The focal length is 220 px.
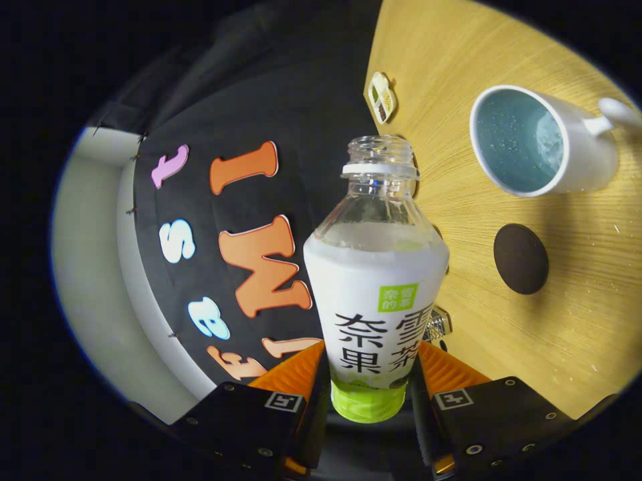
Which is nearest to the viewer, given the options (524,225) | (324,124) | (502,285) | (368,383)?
(368,383)

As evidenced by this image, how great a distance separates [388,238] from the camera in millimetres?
70

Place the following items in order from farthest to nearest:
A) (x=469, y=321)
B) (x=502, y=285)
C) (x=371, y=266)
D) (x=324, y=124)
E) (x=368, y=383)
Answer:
1. (x=324, y=124)
2. (x=469, y=321)
3. (x=502, y=285)
4. (x=368, y=383)
5. (x=371, y=266)

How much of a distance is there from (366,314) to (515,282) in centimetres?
24.6

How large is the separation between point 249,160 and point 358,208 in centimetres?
80.9

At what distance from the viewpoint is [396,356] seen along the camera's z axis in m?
0.081

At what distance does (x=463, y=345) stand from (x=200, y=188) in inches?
42.99

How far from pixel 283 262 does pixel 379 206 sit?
681 millimetres

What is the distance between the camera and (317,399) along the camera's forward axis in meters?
0.071

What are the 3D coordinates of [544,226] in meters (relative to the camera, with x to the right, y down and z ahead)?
(0.209, -0.020, 0.127)

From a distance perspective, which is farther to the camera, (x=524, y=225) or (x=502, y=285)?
(x=502, y=285)

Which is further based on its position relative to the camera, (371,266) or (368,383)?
(368,383)

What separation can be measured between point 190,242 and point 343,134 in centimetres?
78.5

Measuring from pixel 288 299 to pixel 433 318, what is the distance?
486mm

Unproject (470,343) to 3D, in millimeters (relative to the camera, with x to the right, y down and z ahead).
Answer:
(304, 254, 335)

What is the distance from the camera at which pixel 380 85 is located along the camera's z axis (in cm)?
38.0

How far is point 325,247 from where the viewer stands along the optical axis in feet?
0.251

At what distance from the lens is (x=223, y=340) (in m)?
0.877

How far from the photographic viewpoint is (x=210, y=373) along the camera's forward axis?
3.247 ft

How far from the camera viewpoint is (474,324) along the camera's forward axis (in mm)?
310

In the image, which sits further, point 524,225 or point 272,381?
point 524,225

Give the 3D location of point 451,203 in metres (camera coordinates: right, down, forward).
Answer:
(0.217, -0.076, 0.318)

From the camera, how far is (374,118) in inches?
25.71
